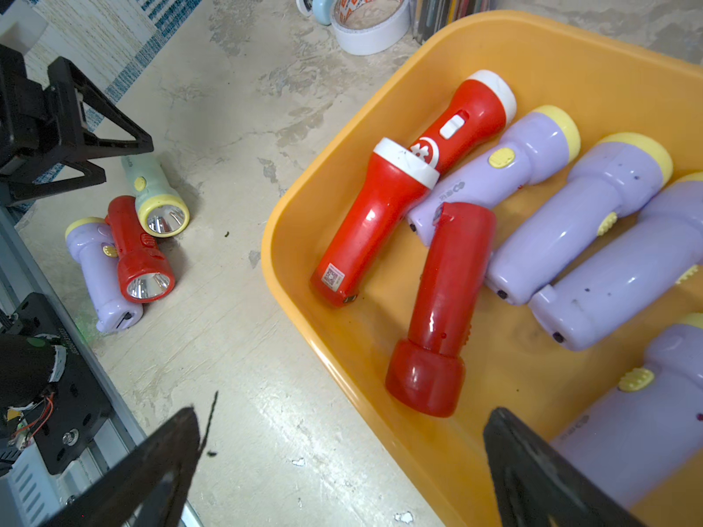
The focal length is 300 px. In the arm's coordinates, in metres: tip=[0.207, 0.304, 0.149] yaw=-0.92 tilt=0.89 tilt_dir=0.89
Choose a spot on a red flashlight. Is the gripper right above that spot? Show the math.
Red flashlight: pixel (425, 374)
Spot straight below the gripper: (379, 415)
Offset right in the image ≈ 0.024 m
Offset up in the image ≈ 0.020 m
Image right, in the arm's axes = (cos(yaw), sin(yaw)) = (cos(-0.92), sin(-0.92)) = (0.606, -0.796)
Image up, in the arm's axes = (-sin(yaw), cos(yaw)) = (0.796, 0.606)
Move = offset right * image right + offset up * image up = 0.024 * (0.606, -0.796) + 0.020 * (0.796, 0.606) = (0.030, -0.007) m
Goal = tip + move = (0.207, 0.304) + (0.030, -0.007) = (0.237, 0.297) m
Length of the move = sqrt(0.030^2 + (-0.007)^2) = 0.031 m
Lined up (within 0.02 m)? 0.031 >= 0.02, so no
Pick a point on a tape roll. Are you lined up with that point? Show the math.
Tape roll: pixel (367, 41)
Spot straight below the gripper: (379, 415)
Offset right in the image ≈ -0.007 m
Offset up in the image ≈ 0.339 m
Image right, in the arm's axes = (cos(yaw), sin(yaw)) = (cos(-0.92), sin(-0.92)) = (0.606, -0.796)
Image up, in the arm's axes = (-sin(yaw), cos(yaw)) = (0.796, 0.606)
Move = offset right * image right + offset up * image up = -0.007 * (0.606, -0.796) + 0.339 * (0.796, 0.606) = (0.266, 0.211) m
Goal = tip + move = (0.207, 0.304) + (0.266, 0.211) = (0.473, 0.515) m
Length of the move = sqrt(0.266^2 + 0.211^2) = 0.340 m
Lined up (within 0.02 m)? 0.340 >= 0.02, so no
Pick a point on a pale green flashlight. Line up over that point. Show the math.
Pale green flashlight: pixel (162, 211)
Spot straight below the gripper: (379, 415)
Offset right in the image ≈ -0.227 m
Offset up in the image ≈ 0.171 m
Image right, in the arm's axes = (cos(yaw), sin(yaw)) = (cos(-0.92), sin(-0.92)) = (0.606, -0.796)
Image up, in the arm's axes = (-sin(yaw), cos(yaw)) = (0.796, 0.606)
Move = offset right * image right + offset up * image up = -0.227 * (0.606, -0.796) + 0.171 * (0.796, 0.606) = (-0.001, 0.284) m
Goal = tip + move = (0.207, 0.304) + (-0.001, 0.284) = (0.206, 0.588) m
Length of the move = sqrt((-0.001)^2 + 0.284^2) = 0.284 m
Lined up before the move (within 0.02 m)? 0.284 >= 0.02, so no
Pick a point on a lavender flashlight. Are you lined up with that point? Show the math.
Lavender flashlight: pixel (89, 236)
Spot straight below the gripper: (379, 415)
Offset right in the image ≈ -0.310 m
Offset up in the image ≈ 0.151 m
Image right, in the arm's axes = (cos(yaw), sin(yaw)) = (cos(-0.92), sin(-0.92)) = (0.606, -0.796)
Image up, in the arm's axes = (-sin(yaw), cos(yaw)) = (0.796, 0.606)
Move = offset right * image right + offset up * image up = -0.310 * (0.606, -0.796) + 0.151 * (0.796, 0.606) = (-0.068, 0.338) m
Goal = tip + move = (0.207, 0.304) + (-0.068, 0.338) = (0.139, 0.642) m
Length of the move = sqrt((-0.068)^2 + 0.338^2) = 0.345 m
Lined up (within 0.02 m)? 0.345 >= 0.02, so no
